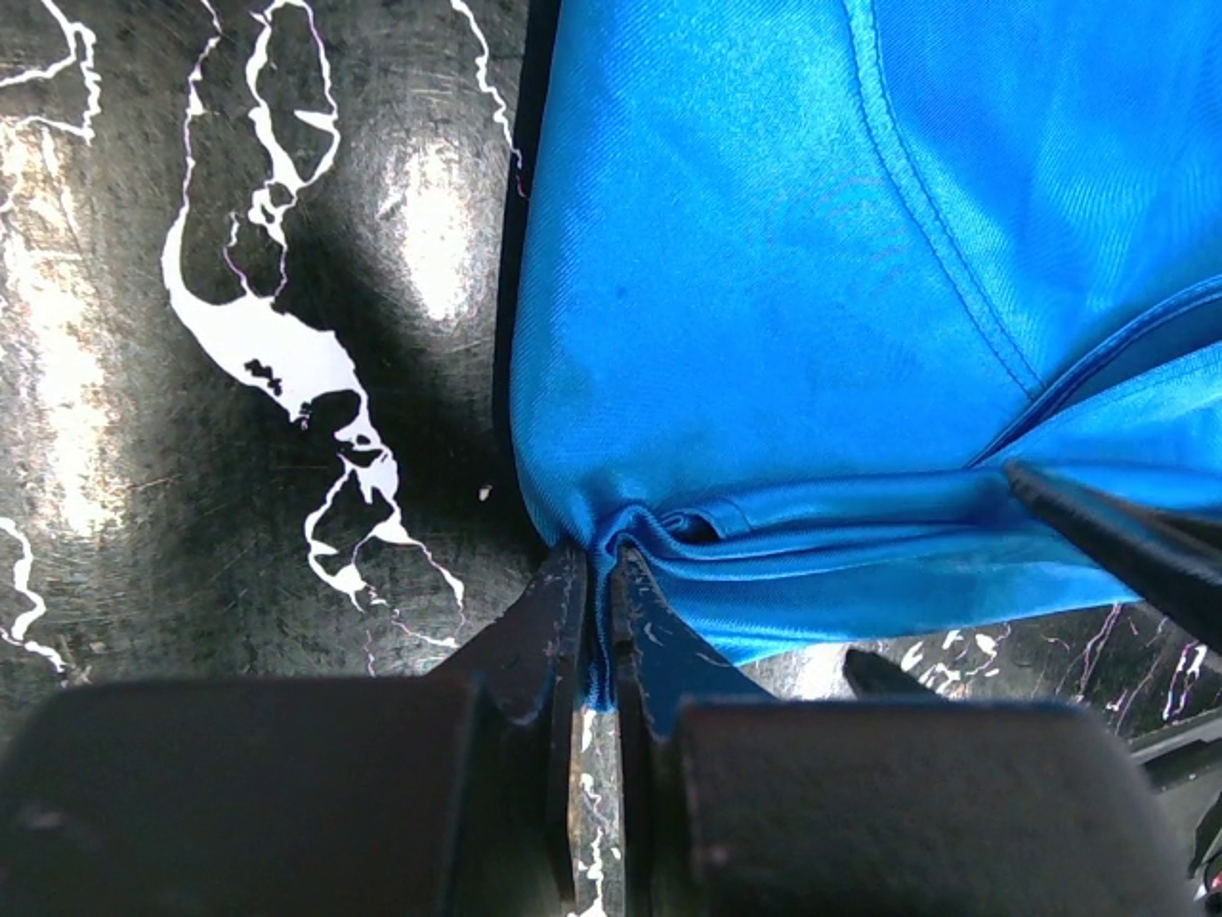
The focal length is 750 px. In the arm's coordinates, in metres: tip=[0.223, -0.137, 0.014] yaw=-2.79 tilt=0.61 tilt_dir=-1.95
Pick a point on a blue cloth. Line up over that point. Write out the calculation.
Blue cloth: at (863, 253)
Where the gripper would land: (604, 562)
Offset right in the image ≈ 0.059 m
Offset up in the image ≈ 0.057 m
Image right, in the arm's axes = (cos(yaw), sin(yaw)) = (cos(-2.79), sin(-2.79)) = (-0.939, -0.344)
Image up, in the arm's axes = (-sin(yaw), cos(yaw)) = (0.344, -0.939)
Move = offset right × image right + offset up × image up = 0.059 × (-0.939, -0.344) + 0.057 × (0.344, -0.939) = (-0.036, -0.074) m
Target = tip + move = (0.223, -0.137) + (-0.036, -0.074) = (0.187, -0.211) m
Length of the move = √((-0.036)² + (-0.074)²) = 0.082 m
Lined up before the move (within 0.02 m)? 0.082 ≥ 0.02, so no
